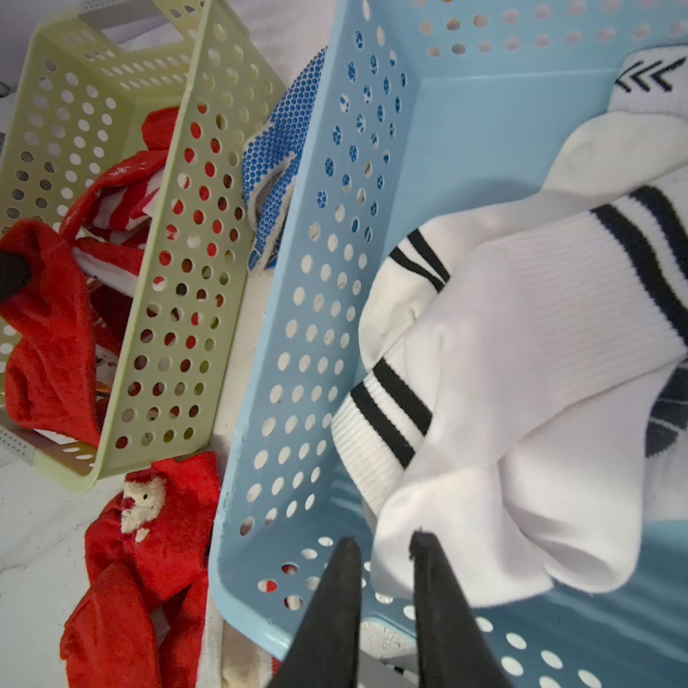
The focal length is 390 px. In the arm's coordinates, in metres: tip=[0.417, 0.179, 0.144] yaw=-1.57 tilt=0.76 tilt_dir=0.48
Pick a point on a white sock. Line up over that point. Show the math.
White sock: at (493, 523)
Spot straight below the gripper: (447, 506)
Offset right in the picture: about 0.018 m
Offset up in the picture: about -0.003 m
Picture right, in the arm's axes = (cos(yaw), sin(yaw)) = (cos(-1.57), sin(-1.57)) = (0.001, -1.000)
Picture up, in the arm's axes = (-sin(yaw), cos(yaw)) = (1.000, 0.001)
Move = offset right * picture right + offset up * picture up = 0.018 * (0.001, -1.000) + (-0.003) * (1.000, 0.001) = (-0.003, -0.018) m
Goal = tip + move = (0.417, 0.179) + (-0.003, -0.018) = (0.414, 0.161) m
Length of the move = sqrt((-0.003)^2 + (-0.018)^2) = 0.018 m
Already lined up (within 0.02 m)? 0.018 < 0.02, so yes
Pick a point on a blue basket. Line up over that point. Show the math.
Blue basket: at (293, 333)
Spot straight below the gripper: (447, 506)
Offset right in the picture: about -0.072 m
Offset up in the picture: about 0.068 m
Picture right, in the arm's axes = (cos(yaw), sin(yaw)) = (cos(-1.57), sin(-1.57)) = (0.001, -1.000)
Picture up, in the arm's axes = (-sin(yaw), cos(yaw)) = (1.000, 0.001)
Move = offset right * picture right + offset up * picture up = -0.072 * (0.001, -1.000) + 0.068 * (1.000, 0.001) = (0.068, 0.072) m
Goal = tip + move = (0.417, 0.179) + (0.068, 0.072) = (0.485, 0.251) m
Length of the move = sqrt(0.068^2 + 0.072^2) = 0.099 m
Already lined up (within 0.02 m)? 0.099 >= 0.02, so no
